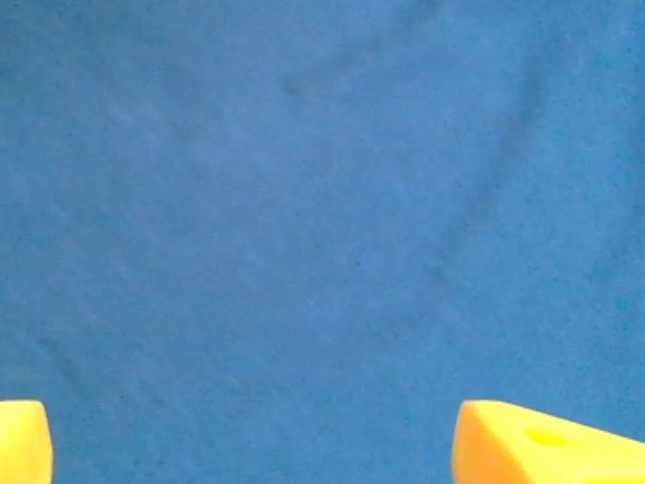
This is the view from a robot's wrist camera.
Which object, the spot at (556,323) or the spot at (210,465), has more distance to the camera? spot at (556,323)
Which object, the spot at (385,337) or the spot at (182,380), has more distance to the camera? spot at (385,337)
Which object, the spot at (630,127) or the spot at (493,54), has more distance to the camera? spot at (630,127)
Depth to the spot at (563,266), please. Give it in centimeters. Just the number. 32.7
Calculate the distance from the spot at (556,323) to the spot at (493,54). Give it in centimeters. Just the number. 12.6
